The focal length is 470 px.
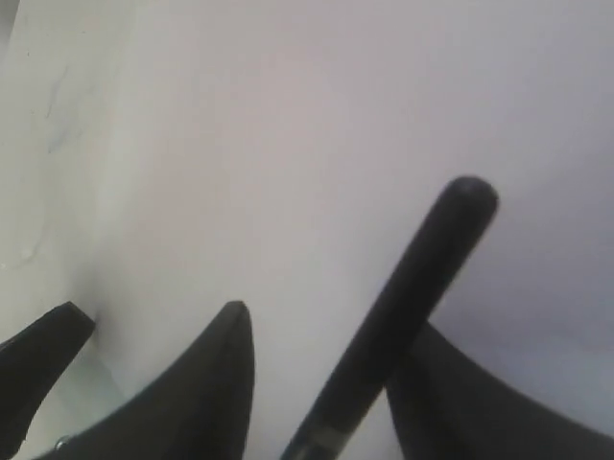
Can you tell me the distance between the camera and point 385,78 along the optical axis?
0.142 m

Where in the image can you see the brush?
[422,268]

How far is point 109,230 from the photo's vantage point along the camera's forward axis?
281 millimetres

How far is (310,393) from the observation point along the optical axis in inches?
6.17

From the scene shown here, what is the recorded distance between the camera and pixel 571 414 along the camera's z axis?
0.334 feet

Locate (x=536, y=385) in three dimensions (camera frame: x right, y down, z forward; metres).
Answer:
(0.052, 0.039, 0.107)

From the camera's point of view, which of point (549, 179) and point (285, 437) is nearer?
point (549, 179)

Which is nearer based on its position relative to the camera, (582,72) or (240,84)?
(582,72)

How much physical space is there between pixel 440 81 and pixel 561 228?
0.049m

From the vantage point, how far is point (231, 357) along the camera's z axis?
96 mm

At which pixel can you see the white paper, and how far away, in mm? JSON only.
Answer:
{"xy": [317, 133], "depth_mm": 161}

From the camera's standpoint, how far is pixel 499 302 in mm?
114

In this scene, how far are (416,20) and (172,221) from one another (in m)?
0.146

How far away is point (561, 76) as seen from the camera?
107mm

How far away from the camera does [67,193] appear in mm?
338

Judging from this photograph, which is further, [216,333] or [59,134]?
[59,134]

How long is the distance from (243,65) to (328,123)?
2.25 inches

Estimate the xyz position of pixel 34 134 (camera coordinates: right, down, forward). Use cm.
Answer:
(-23.1, -6.4, 40.5)

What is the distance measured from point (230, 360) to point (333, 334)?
6.0 centimetres
